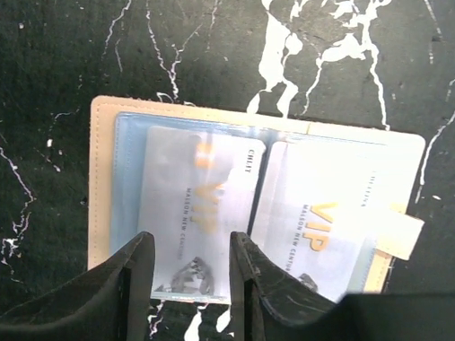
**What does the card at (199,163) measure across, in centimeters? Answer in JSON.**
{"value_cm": 5.4}

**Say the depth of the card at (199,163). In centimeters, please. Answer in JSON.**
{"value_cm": 18.3}

